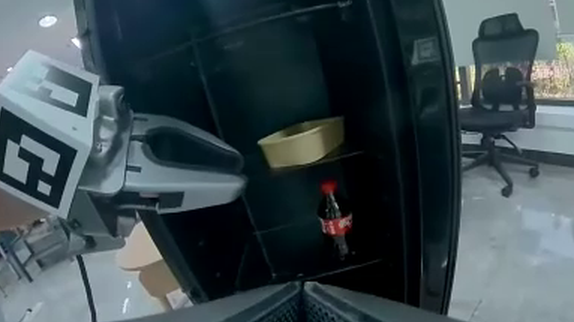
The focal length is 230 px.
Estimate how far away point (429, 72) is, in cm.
18.8
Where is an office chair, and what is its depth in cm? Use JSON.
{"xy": [504, 92], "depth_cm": 120.8}
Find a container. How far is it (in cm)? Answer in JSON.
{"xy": [301, 143], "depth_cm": 32.8}
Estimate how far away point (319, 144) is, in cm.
34.0
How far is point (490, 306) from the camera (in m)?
0.607
